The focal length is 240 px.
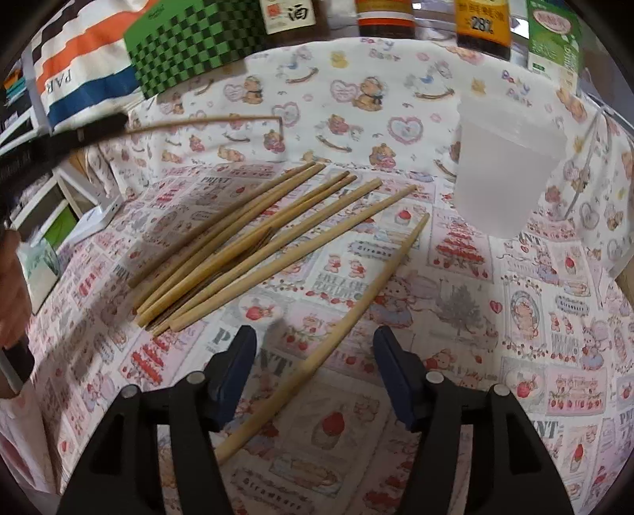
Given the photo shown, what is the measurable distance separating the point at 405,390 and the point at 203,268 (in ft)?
0.511

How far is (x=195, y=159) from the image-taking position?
32.6 cm

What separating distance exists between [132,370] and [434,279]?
22.2 centimetres

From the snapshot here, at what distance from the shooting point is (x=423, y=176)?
0.743 feet

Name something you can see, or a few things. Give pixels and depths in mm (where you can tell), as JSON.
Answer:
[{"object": "single chopstick", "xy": [337, 329], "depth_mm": 134}, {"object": "small green carton", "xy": [552, 35]}, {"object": "translucent white plastic cup", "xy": [503, 170], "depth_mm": 120}]

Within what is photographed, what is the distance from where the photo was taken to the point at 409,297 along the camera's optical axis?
0.143 meters

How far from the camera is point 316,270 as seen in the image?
16.6cm

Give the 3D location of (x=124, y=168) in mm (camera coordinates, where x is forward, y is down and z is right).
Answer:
(386, -222, -431)

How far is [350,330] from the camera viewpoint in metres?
0.134

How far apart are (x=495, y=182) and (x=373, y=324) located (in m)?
0.136

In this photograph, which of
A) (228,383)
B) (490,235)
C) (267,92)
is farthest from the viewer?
(267,92)

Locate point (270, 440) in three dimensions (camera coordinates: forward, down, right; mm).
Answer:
(98, 87, -22)

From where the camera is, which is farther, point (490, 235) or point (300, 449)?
point (490, 235)

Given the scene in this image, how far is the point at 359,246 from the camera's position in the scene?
0.175 m

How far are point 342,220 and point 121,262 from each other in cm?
24.2

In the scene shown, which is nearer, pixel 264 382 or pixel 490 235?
pixel 264 382

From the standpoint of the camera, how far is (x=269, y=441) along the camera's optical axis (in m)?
0.097

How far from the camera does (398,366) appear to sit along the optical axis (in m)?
0.082
